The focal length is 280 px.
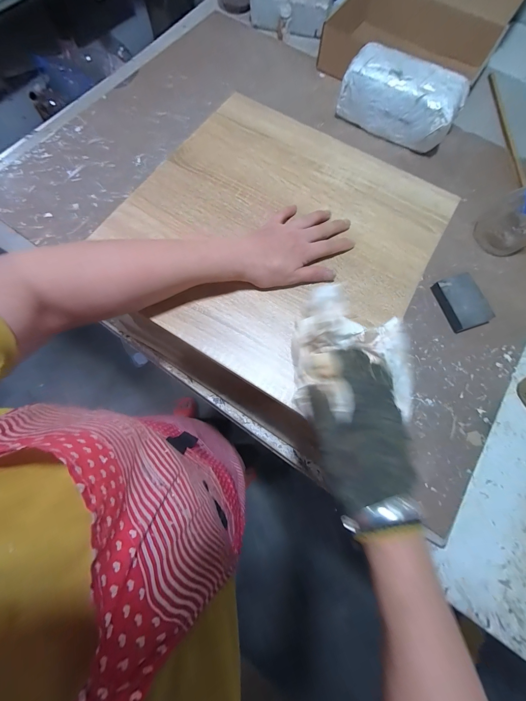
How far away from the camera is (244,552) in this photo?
3.746ft

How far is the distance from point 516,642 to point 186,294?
657 millimetres

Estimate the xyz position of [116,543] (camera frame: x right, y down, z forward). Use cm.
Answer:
(-9.0, 11.8, 16.9)

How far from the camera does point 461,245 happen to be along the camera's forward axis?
1.873 ft

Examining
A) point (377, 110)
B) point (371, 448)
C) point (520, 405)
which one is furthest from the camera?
point (377, 110)

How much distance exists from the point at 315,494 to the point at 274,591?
36.7 centimetres

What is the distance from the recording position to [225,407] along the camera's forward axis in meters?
0.467

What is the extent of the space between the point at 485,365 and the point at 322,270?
0.381 meters

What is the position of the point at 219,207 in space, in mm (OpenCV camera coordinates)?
(-60, -201, 386)

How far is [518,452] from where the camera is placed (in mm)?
465

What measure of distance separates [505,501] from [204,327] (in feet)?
1.777

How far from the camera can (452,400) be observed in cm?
47.3

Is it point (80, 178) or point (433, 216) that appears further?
point (80, 178)

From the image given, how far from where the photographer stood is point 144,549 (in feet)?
0.608

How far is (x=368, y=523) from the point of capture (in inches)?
8.40

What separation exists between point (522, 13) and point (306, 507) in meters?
1.755

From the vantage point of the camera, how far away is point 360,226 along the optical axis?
386 millimetres

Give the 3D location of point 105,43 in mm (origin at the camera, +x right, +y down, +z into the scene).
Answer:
(-714, -1393, 1247)

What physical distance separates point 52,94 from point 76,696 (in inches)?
76.23

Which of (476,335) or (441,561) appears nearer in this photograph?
(441,561)

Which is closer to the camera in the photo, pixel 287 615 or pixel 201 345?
pixel 201 345

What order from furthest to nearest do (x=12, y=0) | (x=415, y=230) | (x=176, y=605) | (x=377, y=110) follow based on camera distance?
1. (x=12, y=0)
2. (x=377, y=110)
3. (x=415, y=230)
4. (x=176, y=605)

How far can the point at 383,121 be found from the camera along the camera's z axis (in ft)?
2.006
